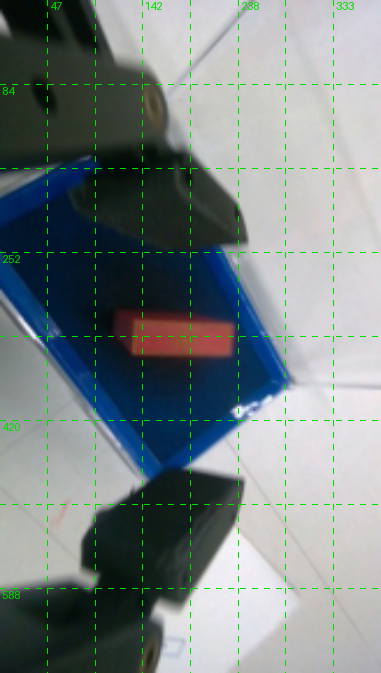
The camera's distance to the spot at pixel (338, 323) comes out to eight inches.
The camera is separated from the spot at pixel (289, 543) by eight inches.
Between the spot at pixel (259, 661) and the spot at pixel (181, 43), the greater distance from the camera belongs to the spot at pixel (259, 661).
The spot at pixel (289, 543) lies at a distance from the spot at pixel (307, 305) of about six inches.
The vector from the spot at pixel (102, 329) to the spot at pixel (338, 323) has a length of five inches.
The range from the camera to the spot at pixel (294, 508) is eight inches.
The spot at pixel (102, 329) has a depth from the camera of five inches.
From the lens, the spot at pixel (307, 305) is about seven inches away.
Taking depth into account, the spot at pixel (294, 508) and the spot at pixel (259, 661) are four inches apart.
